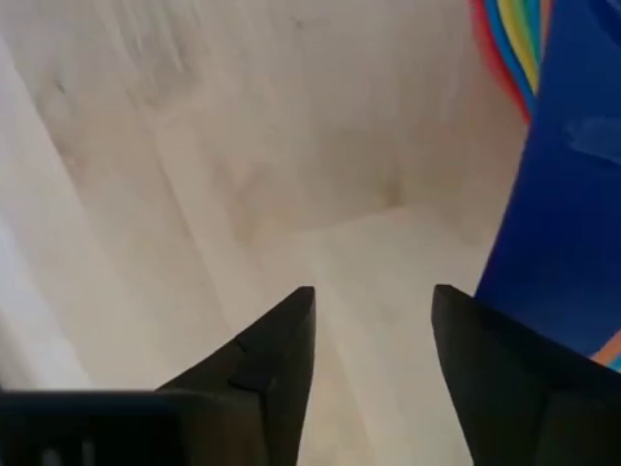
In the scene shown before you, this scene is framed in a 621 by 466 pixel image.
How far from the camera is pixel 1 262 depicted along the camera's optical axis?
0.221m

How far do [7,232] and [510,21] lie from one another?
23.8cm

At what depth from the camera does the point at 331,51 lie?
14.9 cm

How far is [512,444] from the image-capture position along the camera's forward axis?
66 millimetres

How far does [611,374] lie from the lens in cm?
5.8

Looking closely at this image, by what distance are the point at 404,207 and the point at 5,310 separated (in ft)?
0.706

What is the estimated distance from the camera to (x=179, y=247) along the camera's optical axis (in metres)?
0.191

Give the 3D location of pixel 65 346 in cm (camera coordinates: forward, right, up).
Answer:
(22.9, -12.9, -6.0)

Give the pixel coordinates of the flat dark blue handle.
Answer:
[616,221]

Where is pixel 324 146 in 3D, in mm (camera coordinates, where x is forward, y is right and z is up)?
(160, 5, 33)

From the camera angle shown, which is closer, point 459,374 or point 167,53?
point 459,374

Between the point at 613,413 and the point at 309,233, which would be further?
the point at 309,233

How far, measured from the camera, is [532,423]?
0.197ft

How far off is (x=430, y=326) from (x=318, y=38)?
120 millimetres

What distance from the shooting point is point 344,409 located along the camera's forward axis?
0.196 meters

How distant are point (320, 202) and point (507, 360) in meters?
0.110

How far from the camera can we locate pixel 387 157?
0.155 metres
